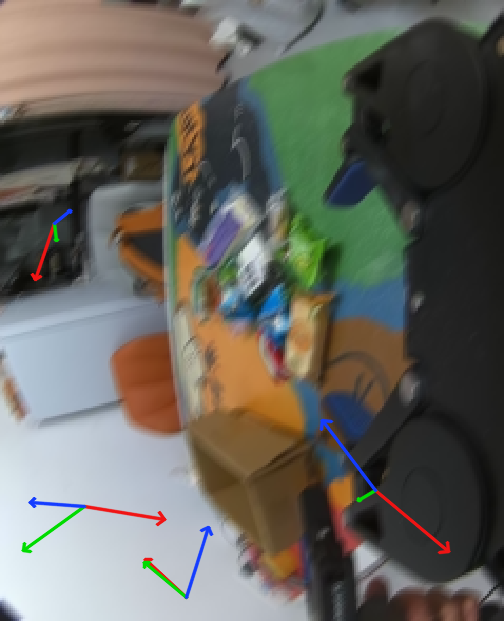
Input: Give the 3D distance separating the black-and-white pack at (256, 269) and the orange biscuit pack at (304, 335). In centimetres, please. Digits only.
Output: 9
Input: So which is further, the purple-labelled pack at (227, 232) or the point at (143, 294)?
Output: point at (143, 294)
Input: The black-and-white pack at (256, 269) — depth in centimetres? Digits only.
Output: 30
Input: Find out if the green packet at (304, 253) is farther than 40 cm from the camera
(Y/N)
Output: N
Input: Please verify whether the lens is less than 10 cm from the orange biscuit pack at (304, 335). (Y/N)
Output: N
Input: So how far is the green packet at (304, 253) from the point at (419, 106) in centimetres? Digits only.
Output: 20
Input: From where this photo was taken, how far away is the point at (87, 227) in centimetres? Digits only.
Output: 279
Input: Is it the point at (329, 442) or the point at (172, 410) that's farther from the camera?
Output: point at (172, 410)
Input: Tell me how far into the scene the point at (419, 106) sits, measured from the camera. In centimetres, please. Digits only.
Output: 4
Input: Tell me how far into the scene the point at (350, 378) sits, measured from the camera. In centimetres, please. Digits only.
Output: 26
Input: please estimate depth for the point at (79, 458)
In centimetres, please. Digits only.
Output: 98
